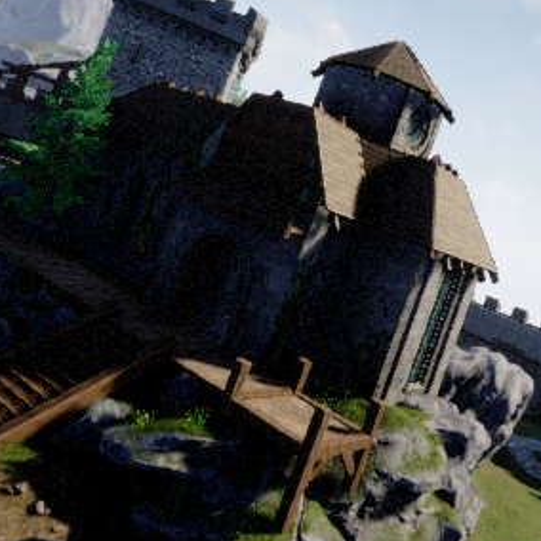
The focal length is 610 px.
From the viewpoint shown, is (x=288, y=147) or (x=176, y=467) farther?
(x=288, y=147)

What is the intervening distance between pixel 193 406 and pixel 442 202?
11138 mm

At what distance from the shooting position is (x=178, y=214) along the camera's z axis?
2432 cm

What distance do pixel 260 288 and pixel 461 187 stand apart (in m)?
9.74

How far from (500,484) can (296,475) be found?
1780cm

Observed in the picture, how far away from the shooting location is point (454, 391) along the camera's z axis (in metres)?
26.0

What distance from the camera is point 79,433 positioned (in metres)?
17.6

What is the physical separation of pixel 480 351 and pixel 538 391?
84.0 ft

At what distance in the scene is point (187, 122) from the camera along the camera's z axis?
30.1 m

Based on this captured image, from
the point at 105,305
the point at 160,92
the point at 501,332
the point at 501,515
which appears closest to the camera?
the point at 105,305

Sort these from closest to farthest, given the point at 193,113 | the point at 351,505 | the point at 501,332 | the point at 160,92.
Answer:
the point at 351,505
the point at 193,113
the point at 160,92
the point at 501,332

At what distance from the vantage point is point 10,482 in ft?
53.9

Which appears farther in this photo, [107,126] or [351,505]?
[107,126]

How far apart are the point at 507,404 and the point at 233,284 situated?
42.7 ft

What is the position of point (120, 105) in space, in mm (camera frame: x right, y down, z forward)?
(-7579, -8782, 33198)

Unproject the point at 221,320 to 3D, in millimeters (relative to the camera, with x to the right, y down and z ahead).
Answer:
(-1818, 1982, 26994)

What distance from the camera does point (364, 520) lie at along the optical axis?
1899 centimetres

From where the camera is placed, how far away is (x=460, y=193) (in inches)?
949

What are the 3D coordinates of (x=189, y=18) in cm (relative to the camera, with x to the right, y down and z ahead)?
(-606, -1956, 4701)

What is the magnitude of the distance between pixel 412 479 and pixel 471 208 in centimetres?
1146

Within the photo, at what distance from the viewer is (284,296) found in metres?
20.7

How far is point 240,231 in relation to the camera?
73.2 ft

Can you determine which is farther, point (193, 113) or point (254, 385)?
point (193, 113)
